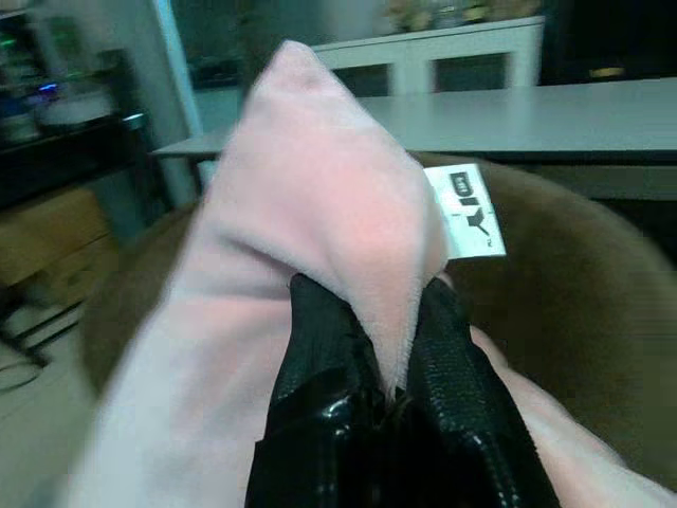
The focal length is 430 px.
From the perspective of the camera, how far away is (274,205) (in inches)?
4.06

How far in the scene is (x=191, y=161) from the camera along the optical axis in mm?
1029

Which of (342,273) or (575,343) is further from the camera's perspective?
(575,343)

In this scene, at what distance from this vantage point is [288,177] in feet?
0.34

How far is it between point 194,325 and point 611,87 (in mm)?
1202

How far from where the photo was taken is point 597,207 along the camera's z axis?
0.54 meters

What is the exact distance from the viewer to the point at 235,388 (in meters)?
0.10

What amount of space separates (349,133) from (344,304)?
0.158 ft

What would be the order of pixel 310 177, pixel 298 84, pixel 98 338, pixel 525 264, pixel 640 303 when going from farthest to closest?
pixel 98 338 > pixel 525 264 > pixel 640 303 > pixel 298 84 > pixel 310 177

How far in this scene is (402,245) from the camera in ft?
0.24

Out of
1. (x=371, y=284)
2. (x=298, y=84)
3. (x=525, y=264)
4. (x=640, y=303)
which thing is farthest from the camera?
(x=525, y=264)

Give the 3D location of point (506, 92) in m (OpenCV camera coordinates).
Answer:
(0.440, -0.419, 1.132)

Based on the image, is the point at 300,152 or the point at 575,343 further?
the point at 575,343

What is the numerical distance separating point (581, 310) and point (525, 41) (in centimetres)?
96.6

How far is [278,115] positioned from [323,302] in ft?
0.22

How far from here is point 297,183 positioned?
9.9 cm

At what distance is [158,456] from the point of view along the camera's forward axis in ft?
0.32

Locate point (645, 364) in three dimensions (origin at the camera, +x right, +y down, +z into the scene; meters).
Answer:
(0.284, 0.105, 0.398)

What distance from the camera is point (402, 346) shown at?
0.07m

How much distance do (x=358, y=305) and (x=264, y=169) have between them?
56 millimetres

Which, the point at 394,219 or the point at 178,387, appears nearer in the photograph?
the point at 394,219

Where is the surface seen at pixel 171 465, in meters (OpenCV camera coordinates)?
(-0.038, 0.048, 0.096)

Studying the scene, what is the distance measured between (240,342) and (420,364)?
2.27 inches
